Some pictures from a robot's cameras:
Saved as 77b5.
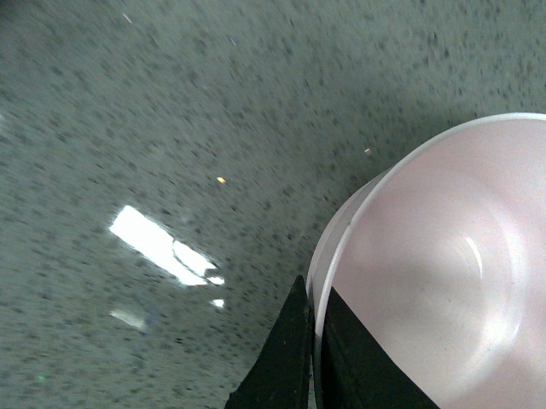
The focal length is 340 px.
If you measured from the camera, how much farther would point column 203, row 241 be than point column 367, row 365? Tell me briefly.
0.070 m more distance.
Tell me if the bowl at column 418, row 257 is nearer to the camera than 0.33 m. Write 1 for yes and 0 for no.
1
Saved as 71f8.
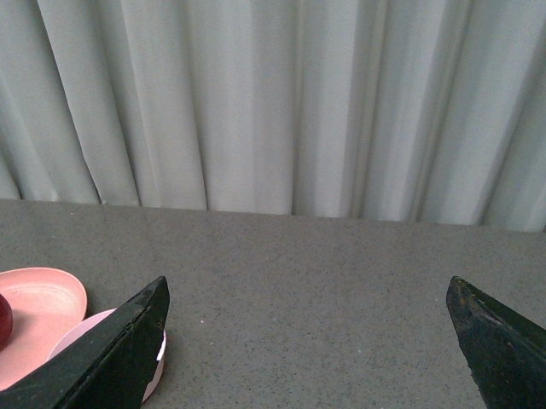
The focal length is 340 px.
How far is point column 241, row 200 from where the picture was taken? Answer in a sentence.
It's 0.688 m away.
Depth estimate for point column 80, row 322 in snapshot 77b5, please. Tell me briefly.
Depth: 0.133 m.
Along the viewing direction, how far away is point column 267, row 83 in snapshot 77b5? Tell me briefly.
Close to 0.137 m.
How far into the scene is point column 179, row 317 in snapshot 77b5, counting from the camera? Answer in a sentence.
It's roughly 0.136 m from the lens.
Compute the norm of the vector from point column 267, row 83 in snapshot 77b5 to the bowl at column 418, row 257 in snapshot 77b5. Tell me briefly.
About 0.093 m.
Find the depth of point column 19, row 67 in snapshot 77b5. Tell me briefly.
Roughly 0.131 m from the viewpoint.
